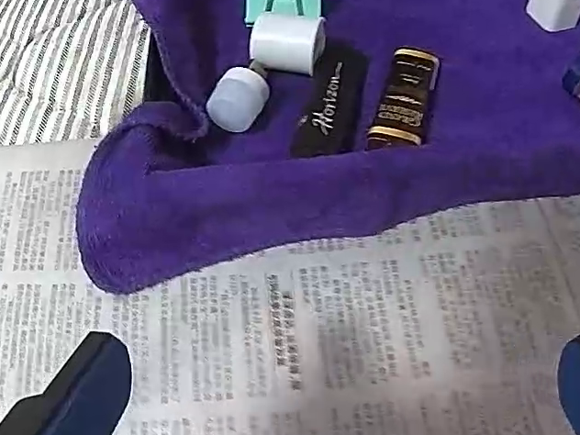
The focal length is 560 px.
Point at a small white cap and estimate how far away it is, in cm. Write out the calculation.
Pixel: (237, 99)
Edges: (222, 129), (253, 71)
Apparent span = √((253 - 222)² + (129 - 71)²) = 66 px
Real span ≈ 3.0 cm
Distance from the camera = focal length × real span / apparent span = 560 × 3.0 / 66 = 25.5 cm
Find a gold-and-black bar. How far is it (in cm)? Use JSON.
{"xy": [405, 99], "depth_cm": 25.9}
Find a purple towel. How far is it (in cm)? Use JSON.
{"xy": [446, 61], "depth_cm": 29.0}
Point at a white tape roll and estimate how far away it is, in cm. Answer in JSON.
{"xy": [287, 42], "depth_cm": 26.1}
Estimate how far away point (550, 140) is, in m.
0.218
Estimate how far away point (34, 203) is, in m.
0.231
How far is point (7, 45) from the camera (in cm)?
30.3
